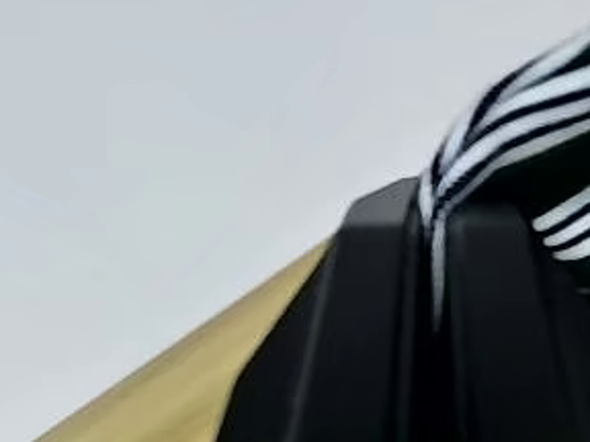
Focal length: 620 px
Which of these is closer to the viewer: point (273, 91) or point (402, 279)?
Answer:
Point (402, 279)
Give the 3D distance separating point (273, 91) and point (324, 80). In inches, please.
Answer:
1.5 inches
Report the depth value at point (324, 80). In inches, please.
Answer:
17.3 inches
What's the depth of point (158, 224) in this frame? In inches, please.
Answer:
18.8 inches
